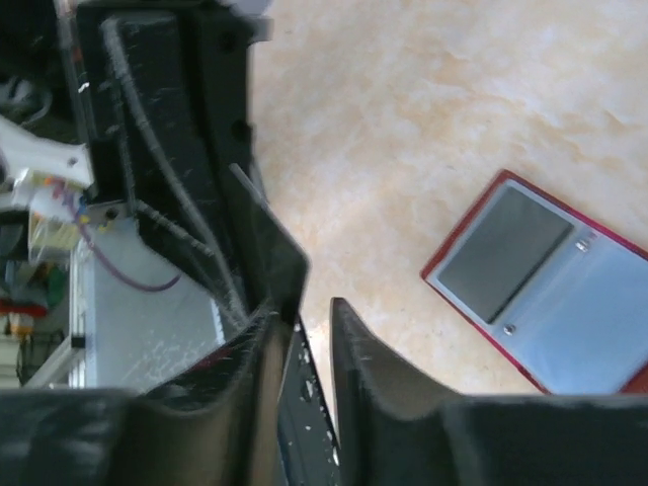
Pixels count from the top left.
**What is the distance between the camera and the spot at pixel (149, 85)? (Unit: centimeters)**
Depth: 15.3 centimeters.

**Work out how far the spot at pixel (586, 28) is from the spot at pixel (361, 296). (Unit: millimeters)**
Just about 264 millimeters.

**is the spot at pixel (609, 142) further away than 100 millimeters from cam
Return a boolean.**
true

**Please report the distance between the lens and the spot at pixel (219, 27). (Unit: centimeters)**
Its depth is about 15.8 centimeters.

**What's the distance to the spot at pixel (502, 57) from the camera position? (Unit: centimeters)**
The spot at pixel (502, 57) sits about 34.9 centimeters away.

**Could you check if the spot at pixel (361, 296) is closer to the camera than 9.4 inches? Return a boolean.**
false

